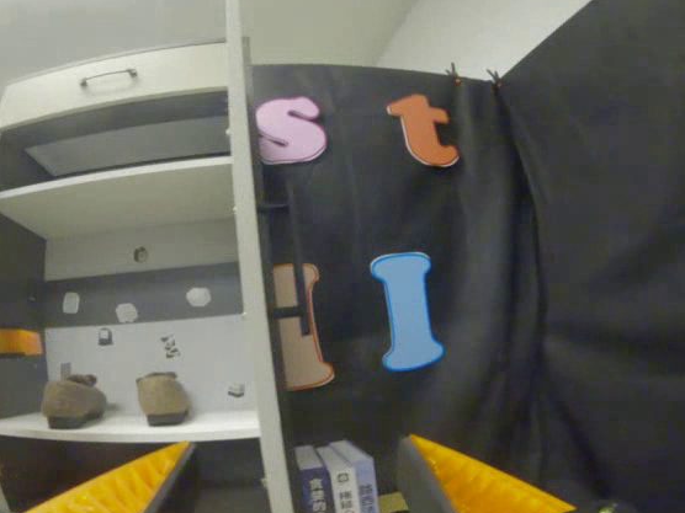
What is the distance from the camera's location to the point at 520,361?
3.248 feet

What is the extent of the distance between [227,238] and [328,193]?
29.1cm

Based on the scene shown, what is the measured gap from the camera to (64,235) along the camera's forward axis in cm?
75.4

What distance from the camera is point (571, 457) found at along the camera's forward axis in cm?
85.9

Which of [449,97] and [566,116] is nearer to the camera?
[566,116]

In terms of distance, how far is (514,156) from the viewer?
3.667 feet

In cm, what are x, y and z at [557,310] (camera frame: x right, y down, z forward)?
(61.0, 16.0, 98.6)

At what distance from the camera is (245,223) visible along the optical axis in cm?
28.7

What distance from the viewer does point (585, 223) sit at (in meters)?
0.91

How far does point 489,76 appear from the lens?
1323 millimetres

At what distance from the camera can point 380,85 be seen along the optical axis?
1126mm

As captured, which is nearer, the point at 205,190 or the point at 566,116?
the point at 205,190

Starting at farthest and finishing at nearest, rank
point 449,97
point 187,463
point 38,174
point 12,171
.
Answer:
point 449,97, point 38,174, point 12,171, point 187,463

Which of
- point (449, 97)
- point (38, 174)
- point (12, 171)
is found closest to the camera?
point (12, 171)

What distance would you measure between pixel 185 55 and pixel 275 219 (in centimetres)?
48.2

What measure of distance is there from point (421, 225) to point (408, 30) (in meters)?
1.65

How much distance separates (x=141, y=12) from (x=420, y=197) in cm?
175.1

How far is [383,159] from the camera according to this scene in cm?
104.7

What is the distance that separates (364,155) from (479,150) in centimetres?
37.4

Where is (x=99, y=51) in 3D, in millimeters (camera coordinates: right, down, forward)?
(-1254, -1309, 1562)

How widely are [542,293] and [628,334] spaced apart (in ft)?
1.02

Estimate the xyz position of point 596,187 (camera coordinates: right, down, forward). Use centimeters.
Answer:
(67.4, -21.4, 87.2)

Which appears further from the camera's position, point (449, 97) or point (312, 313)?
point (449, 97)
